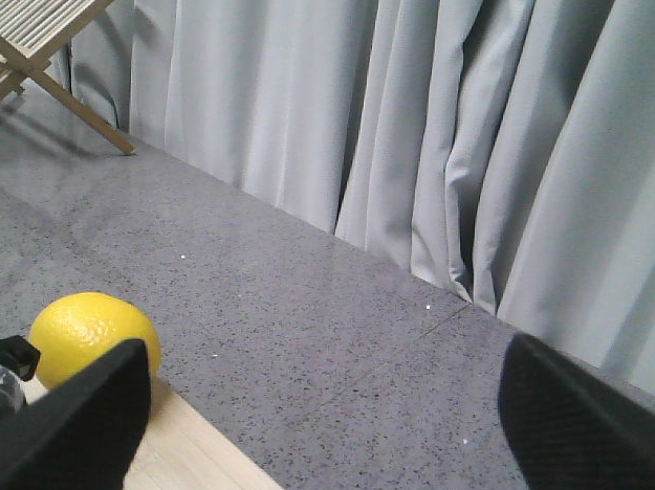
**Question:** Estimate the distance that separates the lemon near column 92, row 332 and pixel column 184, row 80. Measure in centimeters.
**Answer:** 57.1 cm

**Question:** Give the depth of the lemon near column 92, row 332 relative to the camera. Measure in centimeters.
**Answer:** 29.9 cm

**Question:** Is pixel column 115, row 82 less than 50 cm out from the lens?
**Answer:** no

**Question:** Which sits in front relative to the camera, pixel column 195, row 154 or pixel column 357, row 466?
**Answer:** pixel column 357, row 466

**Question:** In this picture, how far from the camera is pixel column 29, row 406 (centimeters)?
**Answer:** 8.6 cm

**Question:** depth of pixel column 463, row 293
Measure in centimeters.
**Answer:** 55.8 cm

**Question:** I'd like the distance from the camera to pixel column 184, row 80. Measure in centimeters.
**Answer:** 77.8 cm

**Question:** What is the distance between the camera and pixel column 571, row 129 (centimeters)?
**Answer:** 44.3 cm

